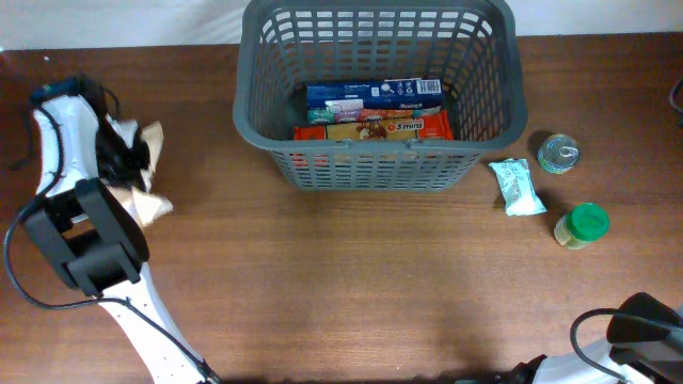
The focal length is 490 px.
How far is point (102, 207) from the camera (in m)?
0.547
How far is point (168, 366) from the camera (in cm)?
64.6
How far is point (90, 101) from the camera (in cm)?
68.8
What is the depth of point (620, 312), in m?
0.519
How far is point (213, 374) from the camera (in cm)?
72.7
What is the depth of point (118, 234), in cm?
56.3
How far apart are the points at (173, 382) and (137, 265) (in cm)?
18.0
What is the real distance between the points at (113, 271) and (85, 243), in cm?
4.5
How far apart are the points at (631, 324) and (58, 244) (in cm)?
61.2
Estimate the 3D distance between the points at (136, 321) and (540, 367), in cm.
54.8
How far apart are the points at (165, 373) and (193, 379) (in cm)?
3.8
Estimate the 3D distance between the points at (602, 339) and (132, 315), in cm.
56.7
